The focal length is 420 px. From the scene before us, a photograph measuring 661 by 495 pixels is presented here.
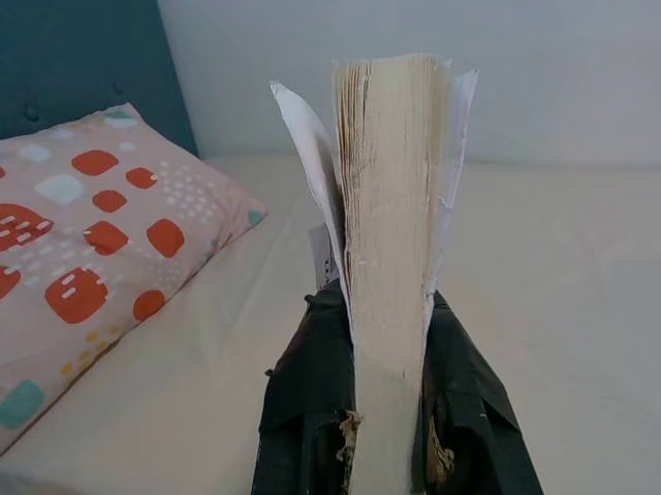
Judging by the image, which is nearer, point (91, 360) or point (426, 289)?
point (426, 289)

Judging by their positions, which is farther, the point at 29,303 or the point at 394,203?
the point at 29,303

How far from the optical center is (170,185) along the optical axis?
70.1 centimetres

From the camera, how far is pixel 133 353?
1.876 feet

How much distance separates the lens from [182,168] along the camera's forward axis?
738mm

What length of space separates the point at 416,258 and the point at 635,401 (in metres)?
0.47

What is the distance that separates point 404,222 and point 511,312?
504mm

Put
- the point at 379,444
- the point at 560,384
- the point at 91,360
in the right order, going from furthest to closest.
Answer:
the point at 91,360 > the point at 560,384 > the point at 379,444

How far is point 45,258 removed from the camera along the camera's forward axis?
0.52m

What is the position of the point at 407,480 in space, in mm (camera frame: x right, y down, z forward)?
(13, 39, 69)

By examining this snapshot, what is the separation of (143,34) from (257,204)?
0.47 meters

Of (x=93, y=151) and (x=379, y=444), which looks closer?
(x=379, y=444)

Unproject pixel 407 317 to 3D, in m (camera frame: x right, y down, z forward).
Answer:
(0.014, 0.013, 0.076)

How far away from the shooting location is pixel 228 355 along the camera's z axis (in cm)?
53.7

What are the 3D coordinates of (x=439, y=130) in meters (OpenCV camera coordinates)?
(0.024, -0.025, 0.091)

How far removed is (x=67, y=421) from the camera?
493 millimetres

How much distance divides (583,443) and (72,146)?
762 mm

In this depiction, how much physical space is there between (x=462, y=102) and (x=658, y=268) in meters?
0.65

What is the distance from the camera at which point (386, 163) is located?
8.9 centimetres

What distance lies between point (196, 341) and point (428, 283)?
1.779 feet

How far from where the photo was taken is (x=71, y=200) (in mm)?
581

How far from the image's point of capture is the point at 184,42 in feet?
3.23

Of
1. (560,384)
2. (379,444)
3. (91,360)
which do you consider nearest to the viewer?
(379,444)
